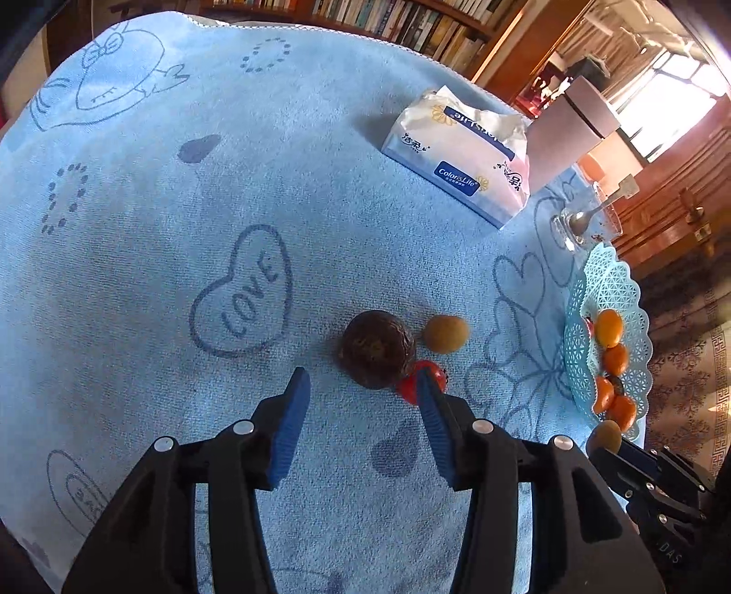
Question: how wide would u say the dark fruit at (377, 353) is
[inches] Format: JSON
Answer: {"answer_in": 1.6}

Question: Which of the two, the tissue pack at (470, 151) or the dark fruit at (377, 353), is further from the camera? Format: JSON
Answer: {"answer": "tissue pack"}

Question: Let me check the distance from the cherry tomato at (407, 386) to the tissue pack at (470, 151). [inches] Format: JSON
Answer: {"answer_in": 7.0}

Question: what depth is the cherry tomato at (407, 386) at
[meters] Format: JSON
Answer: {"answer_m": 0.151}

